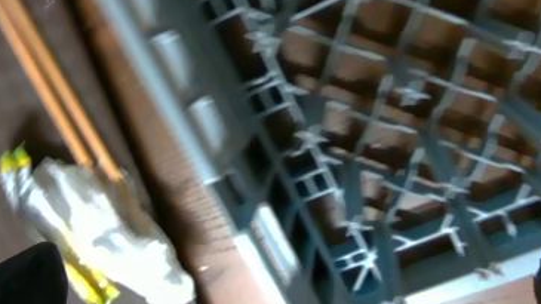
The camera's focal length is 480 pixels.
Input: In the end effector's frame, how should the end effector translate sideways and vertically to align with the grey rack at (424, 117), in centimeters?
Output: Go 9 cm to the right and 7 cm down.
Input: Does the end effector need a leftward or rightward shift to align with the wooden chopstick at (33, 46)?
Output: The answer is left.
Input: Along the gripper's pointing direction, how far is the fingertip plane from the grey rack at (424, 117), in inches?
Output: Something like 9 in.
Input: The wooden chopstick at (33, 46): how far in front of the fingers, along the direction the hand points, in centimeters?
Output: Around 24 cm forward.
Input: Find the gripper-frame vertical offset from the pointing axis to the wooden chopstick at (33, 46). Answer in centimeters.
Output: The gripper should go 3 cm down.
